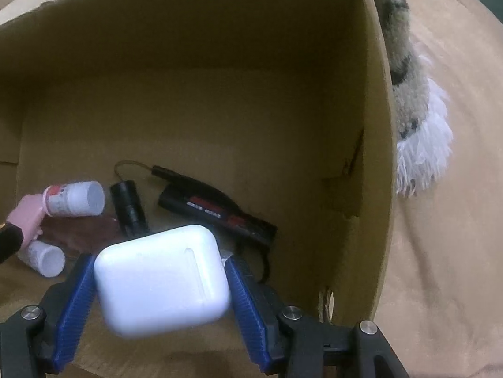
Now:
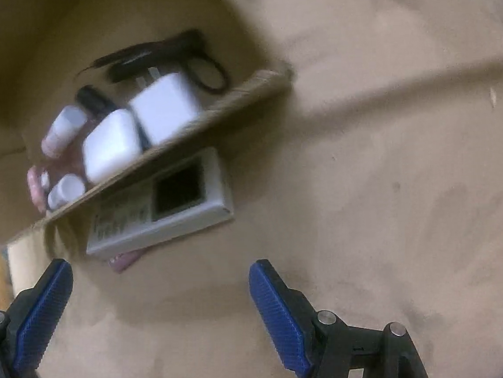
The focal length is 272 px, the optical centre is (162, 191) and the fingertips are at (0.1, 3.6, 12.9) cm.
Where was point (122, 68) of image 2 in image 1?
[179, 202]
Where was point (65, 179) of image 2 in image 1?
[52, 250]
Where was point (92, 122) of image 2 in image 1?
[112, 222]
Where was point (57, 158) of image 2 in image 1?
[52, 217]
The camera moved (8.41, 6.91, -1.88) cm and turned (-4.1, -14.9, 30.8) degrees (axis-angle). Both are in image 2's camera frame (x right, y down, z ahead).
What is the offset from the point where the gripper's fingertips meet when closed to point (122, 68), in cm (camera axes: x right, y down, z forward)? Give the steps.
Same point in image 1: (179, 202)
Lens distortion: large, but it mostly cancels out here
Without the rotation = (179, 202) rotated by (4.1, 14.9, -30.8) degrees = (248, 153)
Parallax in x = 248 − 122 = 126 px
Pixels from centre = 248 − 162 = 86 px
Depth = (focal length × move right − pixels from centre × move ahead) / parallax = (272 × 8.41 − 86 × (-1.88)) / 126 = (2287.52 − (-161.68)) / 126 = 2449.2 / 126 = 19.4 cm
Right of the camera ≈ -3.1 cm
Down from the camera ≈ -9.6 cm
Offset = (right, down, depth) − fingertips = (-3.1, -9.6, 19.4) − (0.1, 3.6, 12.9) = (-3.2, -13.2, 6.5) cm
Between the fingers? no
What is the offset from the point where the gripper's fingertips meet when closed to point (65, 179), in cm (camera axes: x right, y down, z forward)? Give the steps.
Same point in image 1: (52, 250)
Lens distortion: small
Without the rotation = (52, 250) rotated by (4.1, 14.9, -30.8) degrees = (163, 255)
Parallax in x = 163 − 65 = 98 px
Pixels from centre = 163 − 162 = 1 px
Depth = (focal length × move right − pixels from centre × move ahead) / parallax = (272 × 8.41 − 1 × (-1.88)) / 98 = (2287.52 − (-1.88)) / 98 = 2289.4 / 98 = 23.4 cm
Right of the camera ≈ -8.7 cm
Down from the camera ≈ -1.1 cm
Offset = (right, down, depth) − fingertips = (-8.7, -1.1, 23.4) − (0.1, 3.6, 12.9) = (-8.8, -4.7, 10.5) cm
Between the fingers? no
